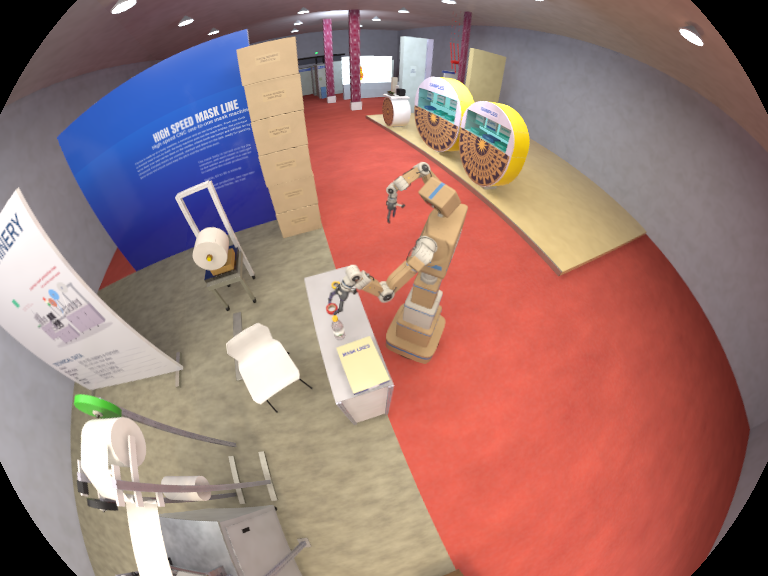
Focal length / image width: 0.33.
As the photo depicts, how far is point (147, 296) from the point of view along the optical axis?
2.839 meters

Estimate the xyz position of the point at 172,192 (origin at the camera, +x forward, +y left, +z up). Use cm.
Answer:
(264.7, 312.9, 141.3)

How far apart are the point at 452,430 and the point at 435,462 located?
1.120 feet

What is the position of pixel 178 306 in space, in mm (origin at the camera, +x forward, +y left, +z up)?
(2761, 2905, -261)

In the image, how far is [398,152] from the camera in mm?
5516

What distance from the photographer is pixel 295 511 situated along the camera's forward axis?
1511 mm

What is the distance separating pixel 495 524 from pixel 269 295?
3.499m

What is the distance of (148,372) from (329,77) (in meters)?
12.628

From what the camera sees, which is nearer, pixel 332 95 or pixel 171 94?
pixel 171 94

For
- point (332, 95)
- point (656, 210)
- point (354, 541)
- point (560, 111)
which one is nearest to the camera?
point (354, 541)

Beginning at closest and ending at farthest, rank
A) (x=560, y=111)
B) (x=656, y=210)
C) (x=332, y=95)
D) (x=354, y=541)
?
(x=354, y=541) < (x=656, y=210) < (x=560, y=111) < (x=332, y=95)

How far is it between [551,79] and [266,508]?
11734 mm

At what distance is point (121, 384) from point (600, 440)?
6056mm

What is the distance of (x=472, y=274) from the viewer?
10.411 ft

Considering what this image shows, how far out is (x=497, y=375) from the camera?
2.346 meters

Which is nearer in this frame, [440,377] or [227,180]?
[440,377]

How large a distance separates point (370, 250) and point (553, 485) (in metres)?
3.586

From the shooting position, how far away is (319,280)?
1745 mm

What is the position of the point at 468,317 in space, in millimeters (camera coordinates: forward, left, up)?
(2778, -965, -337)

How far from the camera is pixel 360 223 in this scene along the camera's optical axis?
3758 millimetres

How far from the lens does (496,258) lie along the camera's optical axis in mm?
3369

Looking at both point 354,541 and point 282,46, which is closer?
point 354,541

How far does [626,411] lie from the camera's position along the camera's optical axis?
6.166 ft
